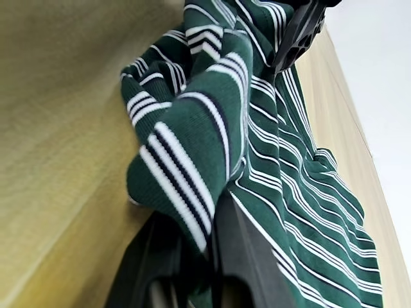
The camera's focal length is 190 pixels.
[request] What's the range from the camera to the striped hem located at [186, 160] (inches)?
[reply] approximately 2.4 inches
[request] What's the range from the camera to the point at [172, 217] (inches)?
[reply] approximately 2.5 inches
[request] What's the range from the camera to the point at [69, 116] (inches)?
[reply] approximately 3.4 inches
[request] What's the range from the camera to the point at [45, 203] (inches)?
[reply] approximately 2.9 inches
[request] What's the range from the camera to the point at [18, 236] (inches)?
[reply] approximately 2.6 inches
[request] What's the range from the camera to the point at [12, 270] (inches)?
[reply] approximately 2.5 inches
